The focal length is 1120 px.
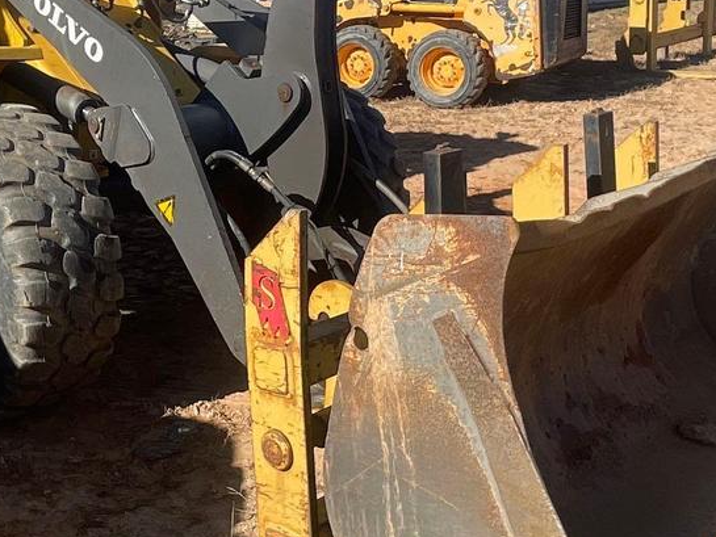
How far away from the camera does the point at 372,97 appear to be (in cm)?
1155

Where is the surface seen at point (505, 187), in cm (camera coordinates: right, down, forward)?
(101, -57, 787)

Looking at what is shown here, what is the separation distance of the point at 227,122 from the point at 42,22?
812 millimetres

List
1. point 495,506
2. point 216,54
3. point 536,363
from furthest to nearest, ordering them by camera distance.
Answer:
point 216,54, point 536,363, point 495,506

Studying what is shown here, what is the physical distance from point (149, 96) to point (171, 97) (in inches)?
4.4

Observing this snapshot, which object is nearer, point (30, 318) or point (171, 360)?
point (30, 318)

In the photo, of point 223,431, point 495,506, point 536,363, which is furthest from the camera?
point 223,431

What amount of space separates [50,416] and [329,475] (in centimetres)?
162

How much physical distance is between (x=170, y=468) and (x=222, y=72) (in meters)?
1.42

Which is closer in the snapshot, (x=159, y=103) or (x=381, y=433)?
(x=381, y=433)

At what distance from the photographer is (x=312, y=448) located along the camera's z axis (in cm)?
284

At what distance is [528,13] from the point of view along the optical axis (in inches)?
424

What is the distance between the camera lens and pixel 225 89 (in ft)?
13.2

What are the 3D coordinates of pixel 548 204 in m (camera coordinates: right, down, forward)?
(0.61, -0.21, 3.65)

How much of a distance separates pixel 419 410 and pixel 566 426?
924 mm

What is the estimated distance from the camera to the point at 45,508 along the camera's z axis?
11.5 ft

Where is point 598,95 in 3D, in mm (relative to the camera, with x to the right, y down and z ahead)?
(2557, -1870, 12130)

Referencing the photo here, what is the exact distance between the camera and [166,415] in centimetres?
419

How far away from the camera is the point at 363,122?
15.2 feet

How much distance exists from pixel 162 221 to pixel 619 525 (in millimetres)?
1649

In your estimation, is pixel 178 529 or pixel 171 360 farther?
pixel 171 360

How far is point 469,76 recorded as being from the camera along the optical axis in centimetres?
1094

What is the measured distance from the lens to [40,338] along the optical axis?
11.2 ft
